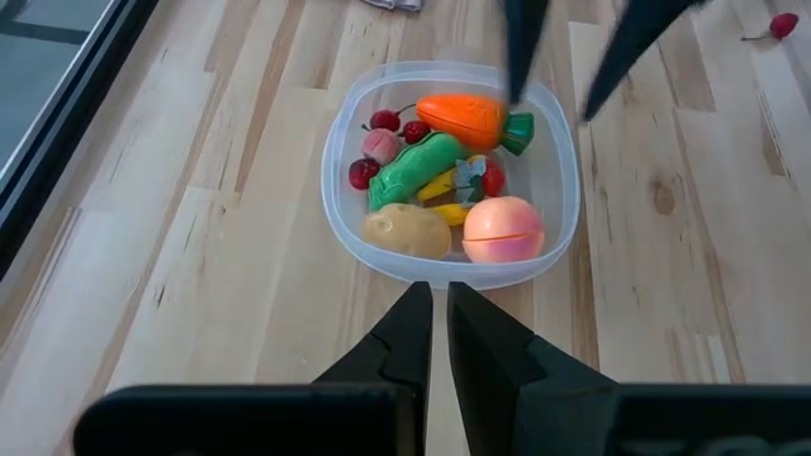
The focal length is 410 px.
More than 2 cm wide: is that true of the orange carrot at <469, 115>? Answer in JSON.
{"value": true}

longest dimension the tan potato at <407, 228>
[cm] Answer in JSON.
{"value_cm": 6.0}

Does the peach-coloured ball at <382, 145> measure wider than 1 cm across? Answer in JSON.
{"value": true}

